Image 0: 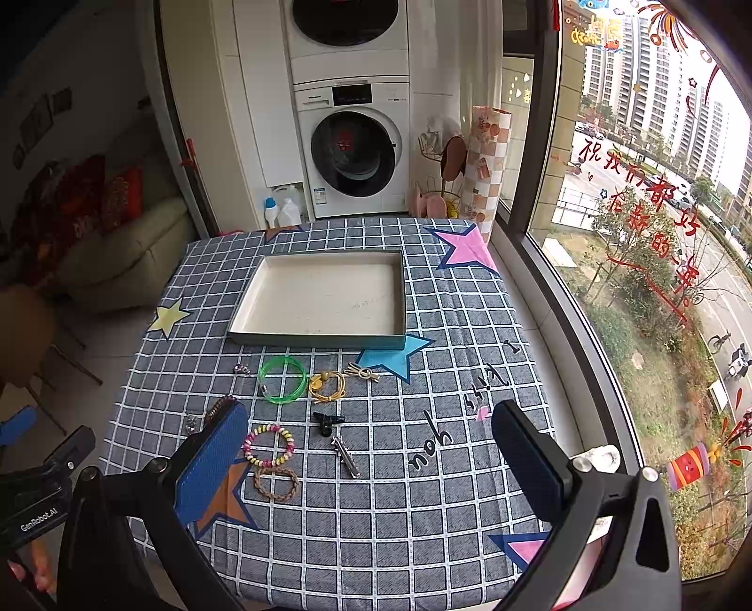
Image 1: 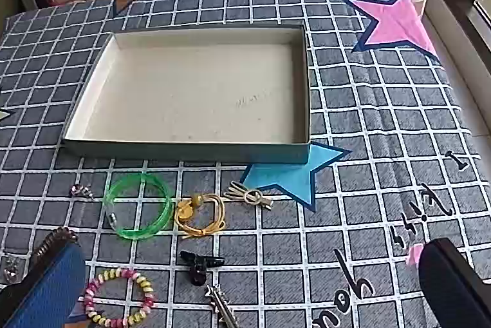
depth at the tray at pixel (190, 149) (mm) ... 432
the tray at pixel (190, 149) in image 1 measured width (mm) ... 302
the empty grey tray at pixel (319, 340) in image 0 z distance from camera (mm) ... 439
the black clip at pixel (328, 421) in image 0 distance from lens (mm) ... 363
